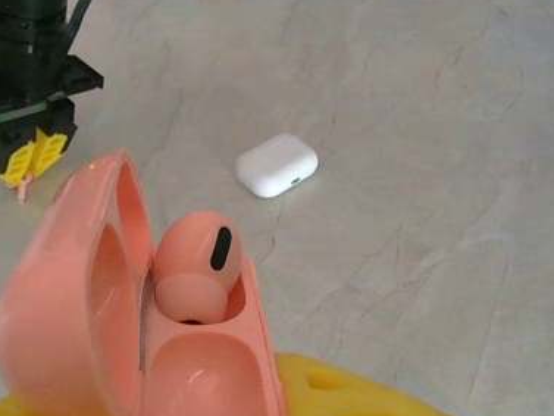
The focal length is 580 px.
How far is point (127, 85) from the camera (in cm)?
56.7
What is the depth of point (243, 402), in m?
0.074
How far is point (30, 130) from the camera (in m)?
0.414
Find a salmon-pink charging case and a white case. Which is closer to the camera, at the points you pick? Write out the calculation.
Salmon-pink charging case: pixel (190, 394), depth: about 7.6 cm
White case: pixel (278, 163), depth: about 43.1 cm
Compare the depths: 7.6 < 43.1
Closer: salmon-pink charging case
